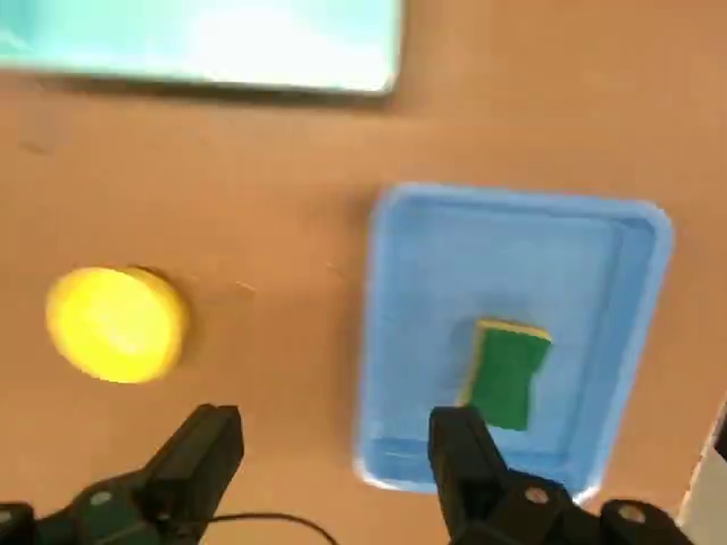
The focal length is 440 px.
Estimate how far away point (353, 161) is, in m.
0.401
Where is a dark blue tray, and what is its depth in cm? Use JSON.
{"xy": [398, 342], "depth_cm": 45.3}
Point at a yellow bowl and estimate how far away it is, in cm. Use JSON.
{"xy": [115, 324], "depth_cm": 44.7}
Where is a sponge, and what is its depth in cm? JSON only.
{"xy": [506, 368], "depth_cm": 42.4}
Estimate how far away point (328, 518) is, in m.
0.531
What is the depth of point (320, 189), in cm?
41.0
